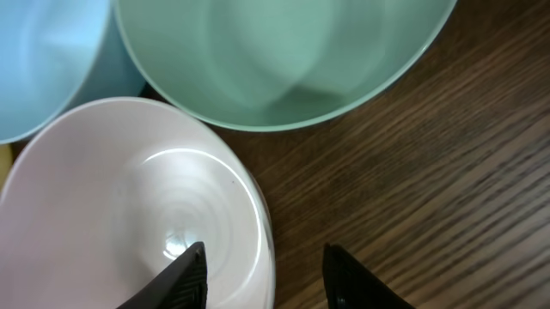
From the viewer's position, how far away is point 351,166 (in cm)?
12.8

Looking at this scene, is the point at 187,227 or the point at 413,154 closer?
the point at 413,154

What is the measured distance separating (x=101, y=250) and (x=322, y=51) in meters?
0.153

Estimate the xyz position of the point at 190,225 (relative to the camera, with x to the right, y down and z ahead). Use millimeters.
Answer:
(-42, 37, 144)

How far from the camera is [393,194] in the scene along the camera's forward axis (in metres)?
0.123

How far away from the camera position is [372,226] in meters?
0.125

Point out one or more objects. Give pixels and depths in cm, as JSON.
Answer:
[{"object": "pale pink round plastic bowl", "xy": [130, 197], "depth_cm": 15.2}, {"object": "mint green round bowl", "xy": [284, 51], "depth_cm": 13.7}, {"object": "light blue round bowl", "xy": [43, 60], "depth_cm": 16.9}]

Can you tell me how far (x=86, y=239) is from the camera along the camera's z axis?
0.142 m

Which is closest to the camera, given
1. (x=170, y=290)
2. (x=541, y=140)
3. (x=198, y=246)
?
(x=170, y=290)

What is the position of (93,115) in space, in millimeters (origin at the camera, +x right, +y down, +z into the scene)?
(-72, -15, 112)

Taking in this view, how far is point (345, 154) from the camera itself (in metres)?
0.129

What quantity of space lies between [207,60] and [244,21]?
0.090ft

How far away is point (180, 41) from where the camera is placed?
0.433 feet

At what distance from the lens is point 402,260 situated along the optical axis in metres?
0.121

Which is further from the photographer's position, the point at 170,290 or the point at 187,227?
the point at 187,227

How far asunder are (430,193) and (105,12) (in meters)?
0.198

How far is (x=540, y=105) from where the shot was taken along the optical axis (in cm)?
11.2

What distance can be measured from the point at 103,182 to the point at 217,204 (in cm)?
5.9
